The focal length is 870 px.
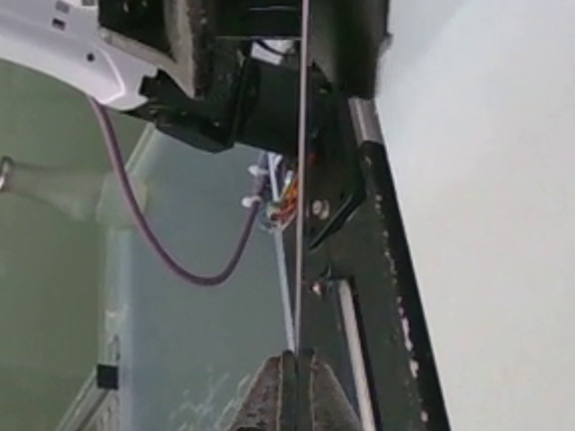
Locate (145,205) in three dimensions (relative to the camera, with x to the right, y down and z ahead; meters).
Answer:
(-0.167, -0.010, 1.030)

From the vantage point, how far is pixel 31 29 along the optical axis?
52.3 centimetres

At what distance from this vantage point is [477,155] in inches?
18.93

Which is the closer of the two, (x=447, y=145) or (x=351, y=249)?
(x=447, y=145)

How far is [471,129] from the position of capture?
1.615 ft

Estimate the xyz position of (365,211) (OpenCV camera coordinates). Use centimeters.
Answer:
(5.2, -0.2, 57.1)

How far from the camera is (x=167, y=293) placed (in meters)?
0.894

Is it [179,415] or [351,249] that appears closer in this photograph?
[351,249]

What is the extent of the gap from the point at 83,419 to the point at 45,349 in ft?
2.637

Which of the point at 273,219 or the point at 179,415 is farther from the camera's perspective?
the point at 179,415

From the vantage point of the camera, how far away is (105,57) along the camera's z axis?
54.6 centimetres

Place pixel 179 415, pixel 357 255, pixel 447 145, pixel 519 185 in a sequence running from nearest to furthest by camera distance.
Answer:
pixel 519 185 < pixel 447 145 < pixel 357 255 < pixel 179 415

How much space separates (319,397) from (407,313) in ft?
1.301

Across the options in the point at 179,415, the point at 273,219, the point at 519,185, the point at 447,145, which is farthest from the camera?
the point at 179,415

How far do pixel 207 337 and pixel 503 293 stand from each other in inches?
15.18

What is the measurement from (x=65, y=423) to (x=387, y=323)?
2.186 ft

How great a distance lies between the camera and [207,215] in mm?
839

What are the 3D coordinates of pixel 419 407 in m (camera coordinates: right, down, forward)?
(0.074, 0.107, 0.472)

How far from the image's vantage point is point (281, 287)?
0.655m

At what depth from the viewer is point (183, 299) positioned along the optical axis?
2.786ft

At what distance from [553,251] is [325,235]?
225mm

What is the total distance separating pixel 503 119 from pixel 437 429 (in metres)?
0.170

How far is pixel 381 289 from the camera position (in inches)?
21.01
